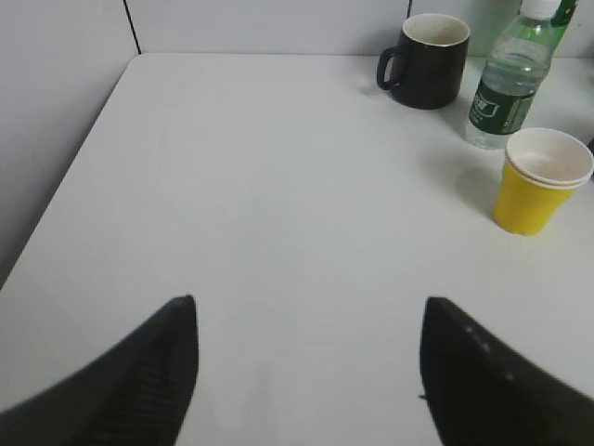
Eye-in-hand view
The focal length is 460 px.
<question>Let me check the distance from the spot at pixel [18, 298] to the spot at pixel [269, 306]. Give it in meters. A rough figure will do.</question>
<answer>0.22 m.</answer>
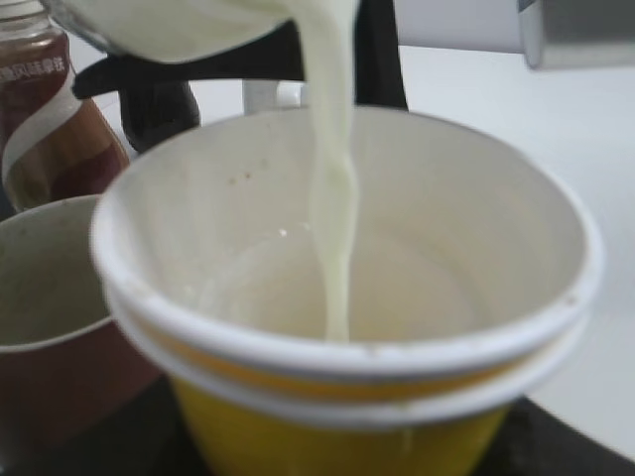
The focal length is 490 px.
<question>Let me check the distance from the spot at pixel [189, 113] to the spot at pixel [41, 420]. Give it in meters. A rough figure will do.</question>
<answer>0.28 m.</answer>
